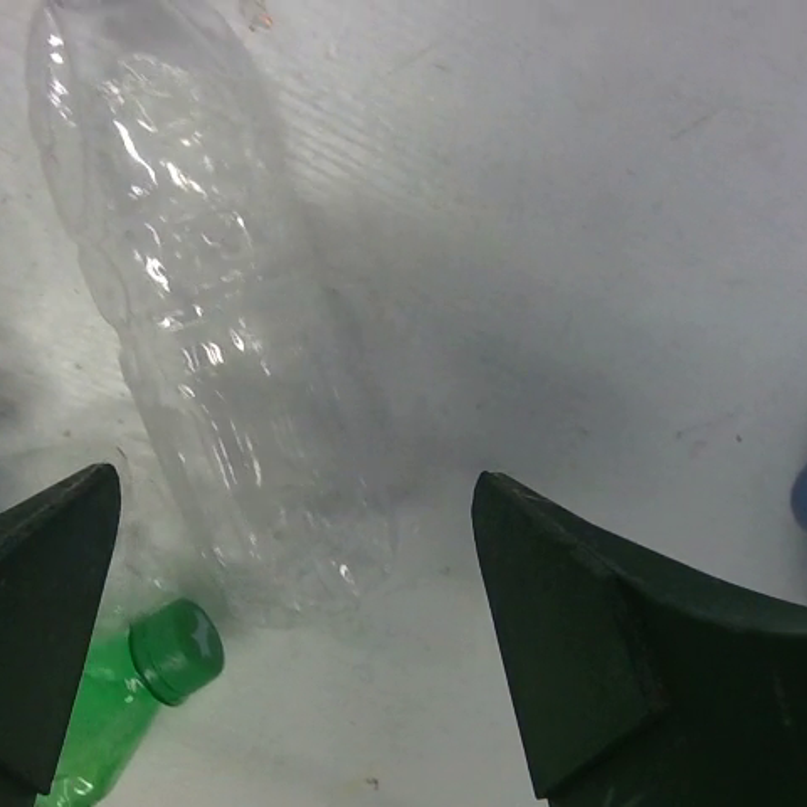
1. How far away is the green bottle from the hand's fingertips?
Roughly 10.7 centimetres
